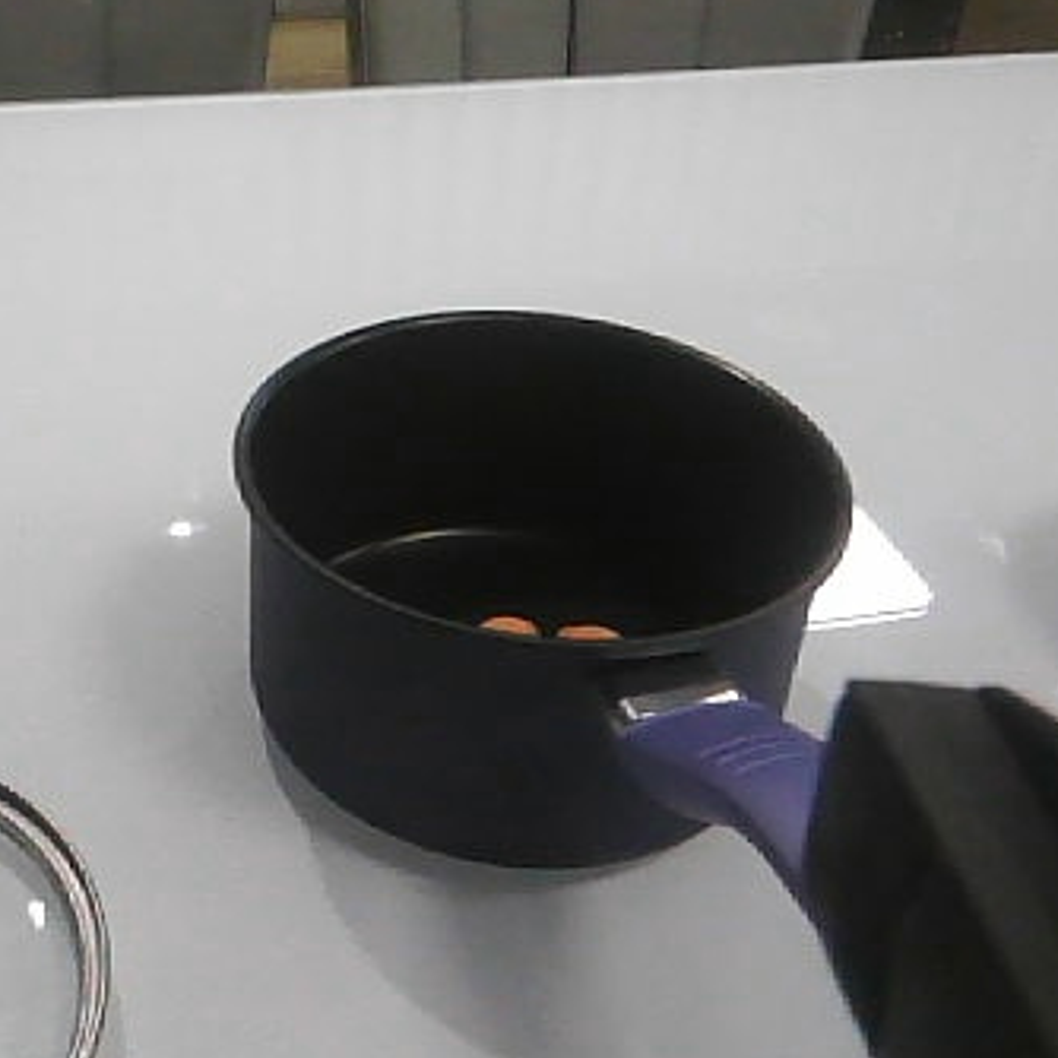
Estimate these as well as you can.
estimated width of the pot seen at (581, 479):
14cm.
